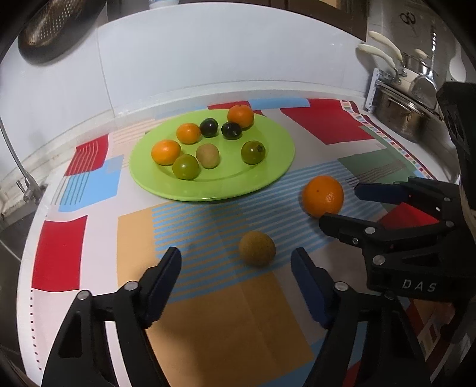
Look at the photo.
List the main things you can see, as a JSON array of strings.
["green plate", "orange fruits", "dark green fruits", "brown fruits", "patchwork table", "black gripper", "metal pot", "white chair"]
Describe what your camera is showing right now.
A black gripper holds a round orange fruit above a colourful table, with a small brown fruit nearby and a green plate of assorted fruits behind it.
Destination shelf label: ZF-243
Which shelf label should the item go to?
The item should go to shelf ZF-243.
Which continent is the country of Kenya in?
Kenya is in Africa.
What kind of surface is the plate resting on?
A table with colourful striped patches
How wide must the gripper open to fit around the small brown fruit at (256, 248) (inches)? No need to be exact. Leave out the unit.
1
Which is farther out, the small brown fruit at (256, 248) or the green plate at (277, 167)?
green plate
